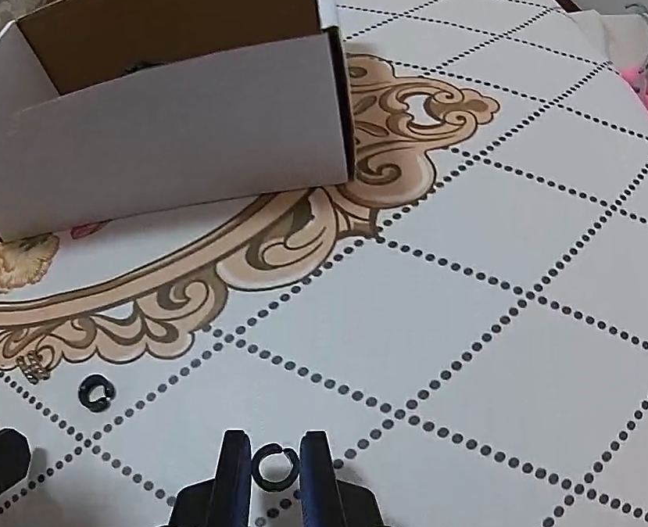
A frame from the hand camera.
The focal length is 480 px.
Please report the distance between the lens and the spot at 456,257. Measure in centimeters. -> around 16.9 cm
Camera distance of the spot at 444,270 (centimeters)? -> around 16.6 cm
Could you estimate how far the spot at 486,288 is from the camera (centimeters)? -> around 16.0 cm
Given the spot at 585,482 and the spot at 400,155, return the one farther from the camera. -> the spot at 400,155
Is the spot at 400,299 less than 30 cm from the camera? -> yes
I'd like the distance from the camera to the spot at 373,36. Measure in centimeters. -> around 25.7 cm
